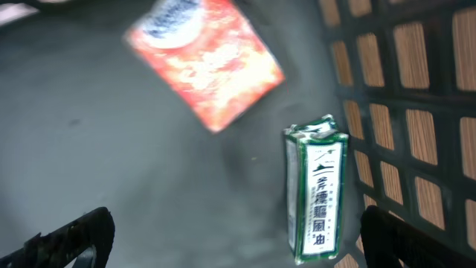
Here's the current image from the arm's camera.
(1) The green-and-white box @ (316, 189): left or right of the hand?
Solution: Pretty sure it's right.
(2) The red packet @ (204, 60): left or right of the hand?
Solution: Pretty sure it's left.
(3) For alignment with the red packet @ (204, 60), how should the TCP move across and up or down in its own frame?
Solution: You'd move 0.018m left and 0.051m up.
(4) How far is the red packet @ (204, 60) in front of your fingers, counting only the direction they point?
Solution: It's 0.064m.
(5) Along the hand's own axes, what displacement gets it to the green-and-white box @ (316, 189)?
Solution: Move 0.051m right, 0.029m down and 0.055m forward.
